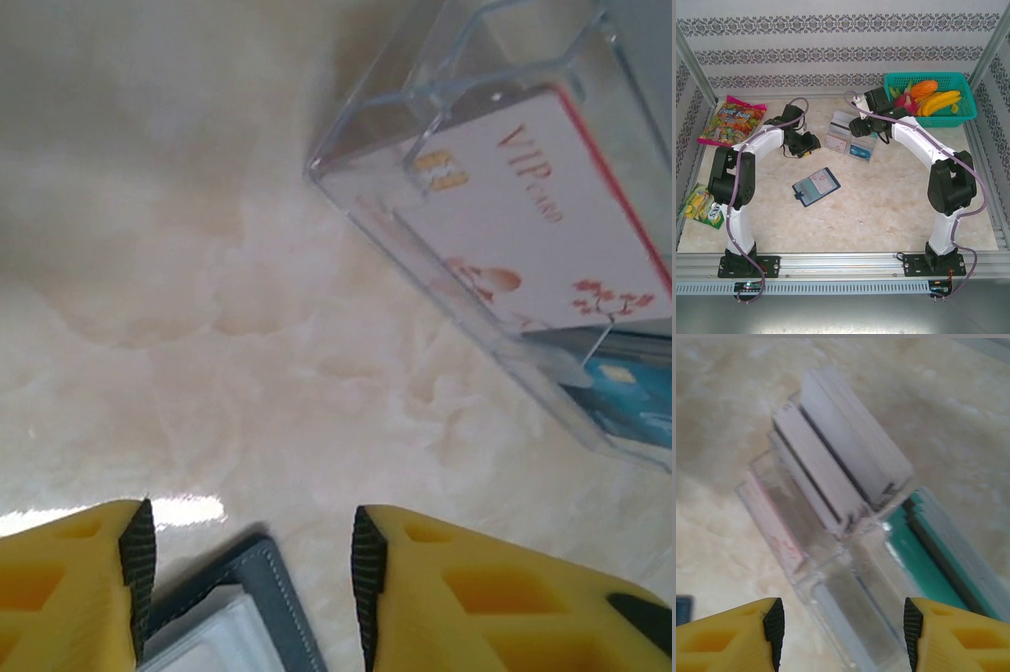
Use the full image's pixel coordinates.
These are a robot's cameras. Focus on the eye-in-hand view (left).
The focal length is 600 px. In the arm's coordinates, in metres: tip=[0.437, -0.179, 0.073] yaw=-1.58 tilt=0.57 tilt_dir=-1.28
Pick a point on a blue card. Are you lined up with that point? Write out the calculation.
Blue card: at (667, 400)
Going straight down, the gripper lands at: (129, 400)
Error right in the picture ≈ 0.165 m
Error up in the picture ≈ -0.021 m
Picture right, in the arm's axes = (cos(yaw), sin(yaw)) = (cos(-1.58), sin(-1.58)) = (-0.009, -1.000)
Picture up, in the arm's axes = (-sin(yaw), cos(yaw)) = (1.000, -0.009)
Move = error right * picture right + error up * picture up = 0.165 * (-0.009, -1.000) + (-0.021) * (1.000, -0.009) = (-0.022, -0.165) m
New position = tip + move = (0.437, -0.179) + (-0.022, -0.165) = (0.415, -0.344) m
Distance to move = sqrt((-0.022)^2 + (-0.165)^2) = 0.166 m
Lined up (within 0.02 m)? 0.166 >= 0.02, so no
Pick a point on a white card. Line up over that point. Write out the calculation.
White card: at (532, 204)
Going straight down, the gripper lands at: (129, 400)
Error right in the picture ≈ 0.081 m
Error up in the picture ≈ 0.046 m
Picture right, in the arm's axes = (cos(yaw), sin(yaw)) = (cos(-1.58), sin(-1.58)) = (-0.009, -1.000)
Picture up, in the arm's axes = (-sin(yaw), cos(yaw)) = (1.000, -0.009)
Move = error right * picture right + error up * picture up = 0.081 * (-0.009, -1.000) + 0.046 * (1.000, -0.009) = (0.045, -0.081) m
New position = tip + move = (0.437, -0.179) + (0.045, -0.081) = (0.482, -0.260) m
Distance to move = sqrt(0.045^2 + (-0.081)^2) = 0.093 m
Lined up already (within 0.02 m)? 0.093 >= 0.02, so no
